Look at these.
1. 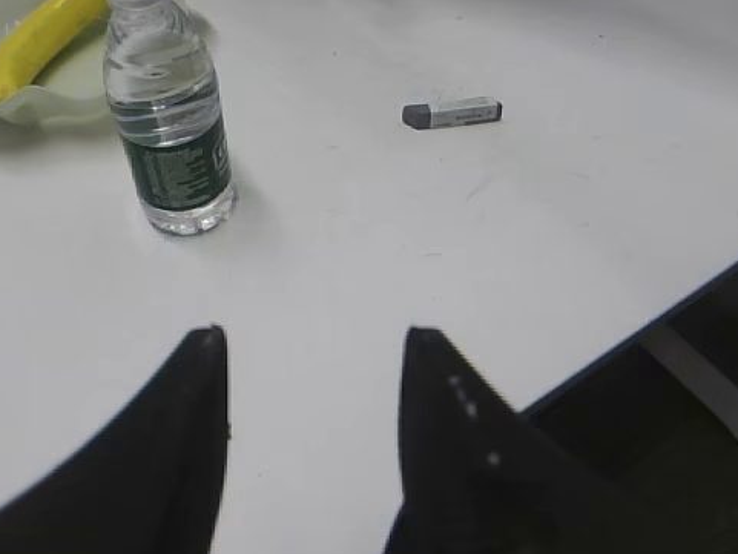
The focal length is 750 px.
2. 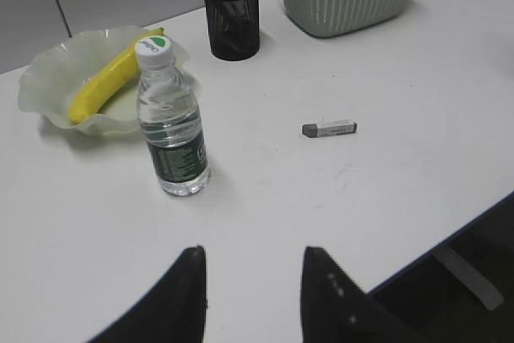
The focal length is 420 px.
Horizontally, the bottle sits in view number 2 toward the left.
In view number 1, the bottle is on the left.
